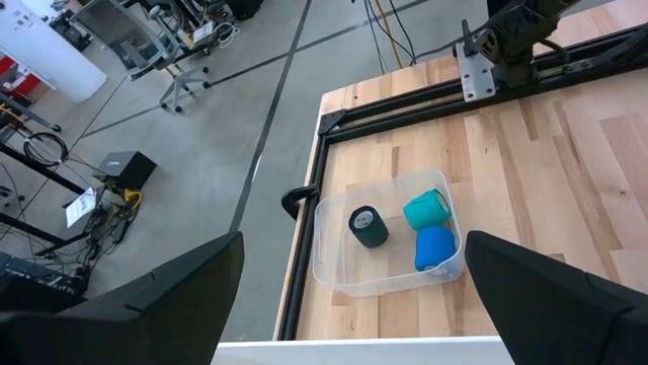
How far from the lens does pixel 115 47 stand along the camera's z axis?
296.5 cm

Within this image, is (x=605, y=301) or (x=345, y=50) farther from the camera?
(x=345, y=50)

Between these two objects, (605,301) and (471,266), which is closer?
(605,301)

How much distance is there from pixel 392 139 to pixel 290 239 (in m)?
1.229

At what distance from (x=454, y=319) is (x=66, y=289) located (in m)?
2.738

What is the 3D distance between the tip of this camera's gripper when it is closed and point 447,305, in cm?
35.4

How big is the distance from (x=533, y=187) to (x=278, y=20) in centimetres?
359.0

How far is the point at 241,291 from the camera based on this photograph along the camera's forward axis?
1.696m

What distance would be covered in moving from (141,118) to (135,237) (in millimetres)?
1861

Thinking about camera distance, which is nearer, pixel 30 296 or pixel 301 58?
pixel 30 296

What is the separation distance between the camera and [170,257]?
2.121 metres

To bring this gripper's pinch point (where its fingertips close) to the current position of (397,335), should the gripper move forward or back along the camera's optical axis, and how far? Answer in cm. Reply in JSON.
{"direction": "forward", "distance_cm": 30.5}

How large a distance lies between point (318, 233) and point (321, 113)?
33.9 cm

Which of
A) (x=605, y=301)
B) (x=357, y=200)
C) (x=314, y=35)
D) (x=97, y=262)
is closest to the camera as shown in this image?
(x=605, y=301)

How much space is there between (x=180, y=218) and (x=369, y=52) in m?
1.799

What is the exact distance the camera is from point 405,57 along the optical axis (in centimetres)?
211.2

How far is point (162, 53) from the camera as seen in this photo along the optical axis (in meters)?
3.083

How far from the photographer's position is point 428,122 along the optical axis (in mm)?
606

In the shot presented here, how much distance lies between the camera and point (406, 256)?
1.542 feet

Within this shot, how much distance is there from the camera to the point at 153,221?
96.27 inches

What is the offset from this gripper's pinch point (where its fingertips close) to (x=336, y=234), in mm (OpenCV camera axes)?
(7, 63, 437)

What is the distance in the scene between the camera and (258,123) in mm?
2532

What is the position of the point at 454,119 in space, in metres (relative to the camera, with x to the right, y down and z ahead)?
(0.227, -0.118, 0.583)

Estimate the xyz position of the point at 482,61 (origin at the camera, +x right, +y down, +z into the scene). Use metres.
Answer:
(0.277, -0.221, 0.579)

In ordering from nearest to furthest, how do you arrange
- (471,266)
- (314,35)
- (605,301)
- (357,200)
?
1. (605,301)
2. (471,266)
3. (357,200)
4. (314,35)

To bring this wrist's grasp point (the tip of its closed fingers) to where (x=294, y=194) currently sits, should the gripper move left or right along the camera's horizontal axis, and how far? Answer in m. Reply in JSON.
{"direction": "left", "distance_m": 0.072}

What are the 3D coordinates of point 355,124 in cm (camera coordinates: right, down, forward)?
(6.2, -12.9, 69.2)
